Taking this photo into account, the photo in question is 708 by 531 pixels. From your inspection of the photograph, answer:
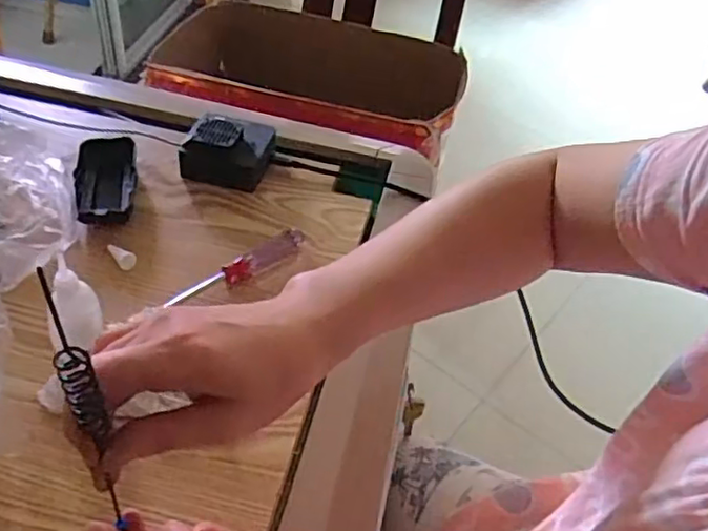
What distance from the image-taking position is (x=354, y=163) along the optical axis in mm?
693

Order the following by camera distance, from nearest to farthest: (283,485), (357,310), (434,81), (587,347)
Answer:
(357,310) < (283,485) < (587,347) < (434,81)

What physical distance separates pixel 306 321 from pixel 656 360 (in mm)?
674

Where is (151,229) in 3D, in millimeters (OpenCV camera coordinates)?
(-180, -32, 587)

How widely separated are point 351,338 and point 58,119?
49.3 cm

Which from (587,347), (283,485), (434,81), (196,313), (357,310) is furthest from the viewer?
(434,81)

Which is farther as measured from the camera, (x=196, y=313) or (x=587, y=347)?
(x=587, y=347)

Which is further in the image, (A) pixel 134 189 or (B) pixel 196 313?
(A) pixel 134 189

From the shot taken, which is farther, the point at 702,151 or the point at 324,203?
the point at 324,203

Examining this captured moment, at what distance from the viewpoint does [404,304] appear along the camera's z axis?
0.363m

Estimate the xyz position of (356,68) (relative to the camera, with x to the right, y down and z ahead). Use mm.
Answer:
(4, -301, 1014)

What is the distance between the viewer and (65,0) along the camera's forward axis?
7.629 feet

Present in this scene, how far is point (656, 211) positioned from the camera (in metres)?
0.343

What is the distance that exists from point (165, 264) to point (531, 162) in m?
0.314

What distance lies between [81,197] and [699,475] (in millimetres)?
517

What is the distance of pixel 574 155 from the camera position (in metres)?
0.420

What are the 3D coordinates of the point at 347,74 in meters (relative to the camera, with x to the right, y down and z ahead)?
(-0.011, -0.298, 1.030)

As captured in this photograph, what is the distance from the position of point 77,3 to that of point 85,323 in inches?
89.19

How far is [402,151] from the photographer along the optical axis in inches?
28.56

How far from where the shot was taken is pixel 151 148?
655mm

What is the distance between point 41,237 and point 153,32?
2148mm

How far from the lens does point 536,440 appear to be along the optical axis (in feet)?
4.579

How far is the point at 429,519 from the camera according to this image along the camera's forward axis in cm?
60.0
